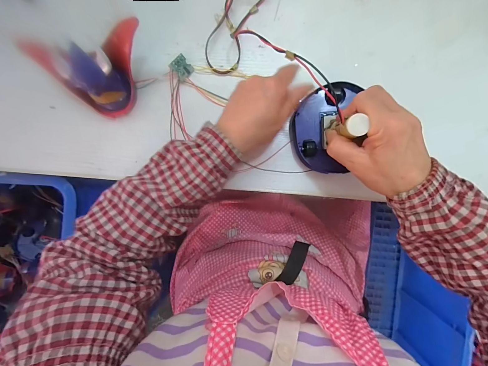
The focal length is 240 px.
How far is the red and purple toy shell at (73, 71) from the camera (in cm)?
28.9
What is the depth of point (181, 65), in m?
0.313
